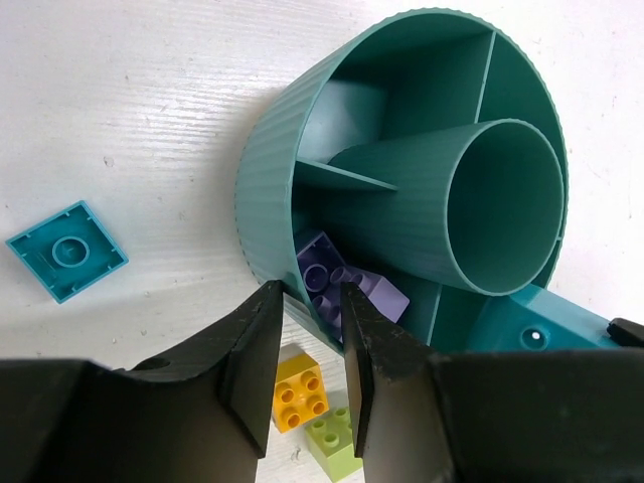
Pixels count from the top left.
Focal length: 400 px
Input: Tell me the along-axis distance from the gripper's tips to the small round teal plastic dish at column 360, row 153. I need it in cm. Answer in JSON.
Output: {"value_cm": 6.8}
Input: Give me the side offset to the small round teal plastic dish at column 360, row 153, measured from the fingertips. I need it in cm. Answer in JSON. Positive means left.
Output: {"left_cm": -2.3}
